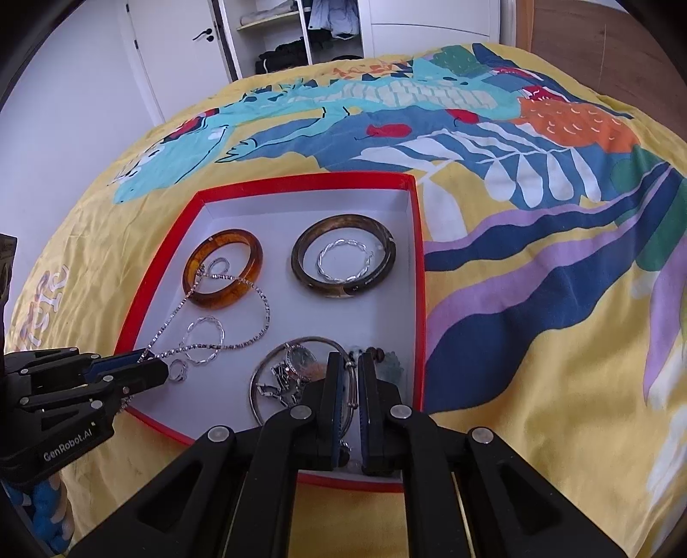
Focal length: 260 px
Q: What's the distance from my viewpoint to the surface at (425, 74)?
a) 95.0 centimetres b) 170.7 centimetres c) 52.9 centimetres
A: c) 52.9 centimetres
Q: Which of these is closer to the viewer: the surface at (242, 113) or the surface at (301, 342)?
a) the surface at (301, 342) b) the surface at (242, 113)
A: a) the surface at (301, 342)
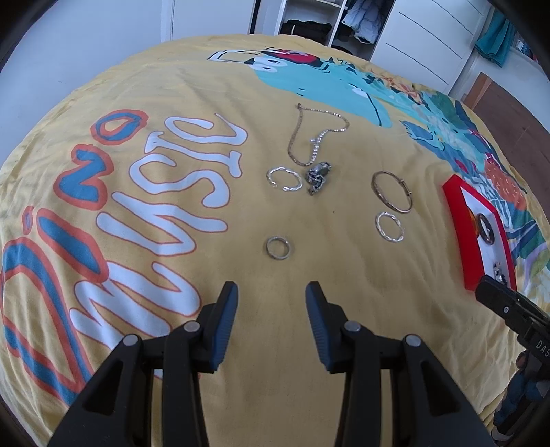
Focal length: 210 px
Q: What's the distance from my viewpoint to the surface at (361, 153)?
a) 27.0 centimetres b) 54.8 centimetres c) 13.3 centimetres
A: a) 27.0 centimetres
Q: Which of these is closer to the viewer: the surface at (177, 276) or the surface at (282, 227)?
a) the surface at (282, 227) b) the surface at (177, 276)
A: b) the surface at (177, 276)
